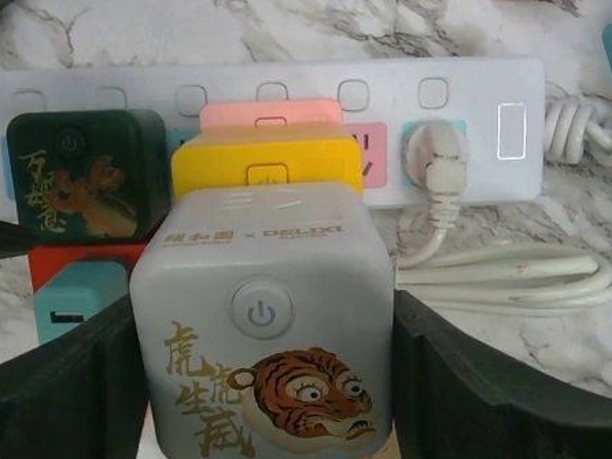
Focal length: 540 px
* **nearest pick (point (346, 91), point (114, 393)):** Point (114, 393)
* **extra camera distance point (546, 29) compared to point (330, 154):** 155 millimeters
* **depth reading for point (50, 440):** 81 millimeters
* **point (65, 84) distance from viewpoint:** 273 millimeters
* **direct distance point (65, 84)–point (546, 29):** 274 millimeters
* **depth at point (417, 22):** 317 millimeters
* **3D dist point (346, 91) to point (114, 393):** 207 millimeters
